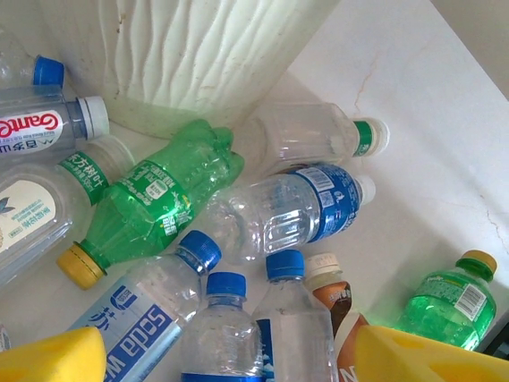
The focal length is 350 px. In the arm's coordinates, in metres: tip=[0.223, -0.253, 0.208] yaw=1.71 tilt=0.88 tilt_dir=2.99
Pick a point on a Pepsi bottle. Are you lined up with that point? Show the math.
Pepsi bottle: pixel (223, 380)
Going straight down, the gripper lands at: (158, 352)
Error right in the image ~ 0.040 m
Error up in the image ~ -0.017 m
Image right, in the arm's axes = (cos(yaw), sin(yaw)) = (cos(1.71), sin(1.71)) = (-0.139, 0.990)
Image up, in the arm's axes = (-sin(yaw), cos(yaw)) = (-0.990, -0.139)
Move = error right * image right + error up * image up = 0.040 * (-0.139, 0.990) + (-0.017) * (-0.990, -0.139) = (0.011, 0.042) m
Goal = tip + move = (0.223, -0.253) + (0.011, 0.042) = (0.234, -0.211) m
Length of the move = sqrt(0.011**2 + 0.042**2) = 0.043 m
Lined up (within 0.02 m)? 0.043 >= 0.02, so no
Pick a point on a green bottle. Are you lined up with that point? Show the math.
Green bottle: pixel (160, 193)
Going straight down, the gripper lands at: (158, 352)
Error right in the image ~ -0.006 m
Error up in the image ~ 0.100 m
Image right, in the arm's axes = (cos(yaw), sin(yaw)) = (cos(1.71), sin(1.71)) = (-0.139, 0.990)
Image up, in the arm's axes = (-sin(yaw), cos(yaw)) = (-0.990, -0.139)
Move = error right * image right + error up * image up = -0.006 * (-0.139, 0.990) + 0.100 * (-0.990, -0.139) = (-0.098, -0.020) m
Goal = tip + move = (0.223, -0.253) + (-0.098, -0.020) = (0.125, -0.273) m
Length of the move = sqrt((-0.098)**2 + (-0.020)**2) = 0.100 m
Lined up (within 0.02 m)? 0.100 >= 0.02, so no
